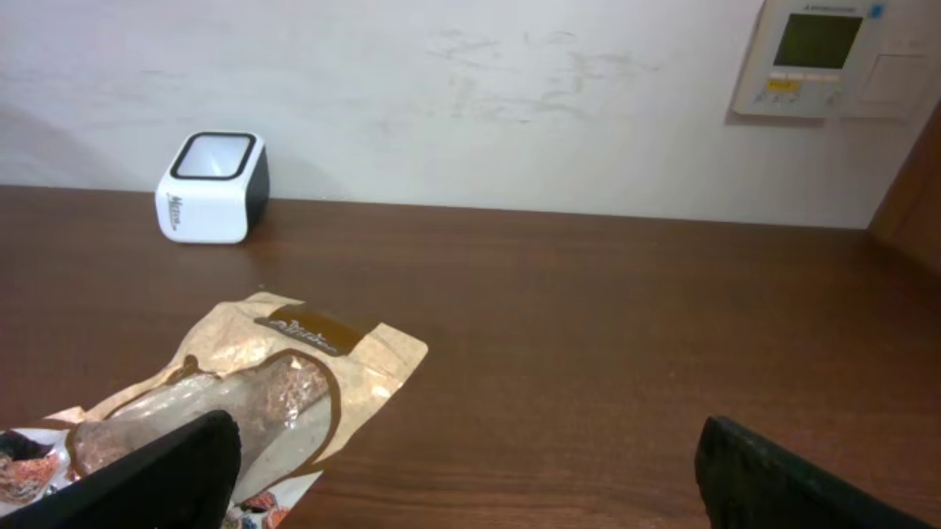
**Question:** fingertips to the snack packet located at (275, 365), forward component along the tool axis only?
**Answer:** Roughly 17.7cm

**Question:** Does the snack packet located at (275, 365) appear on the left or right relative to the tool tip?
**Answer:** Left

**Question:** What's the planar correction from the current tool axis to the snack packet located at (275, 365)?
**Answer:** Left 12.3cm and down 11.4cm

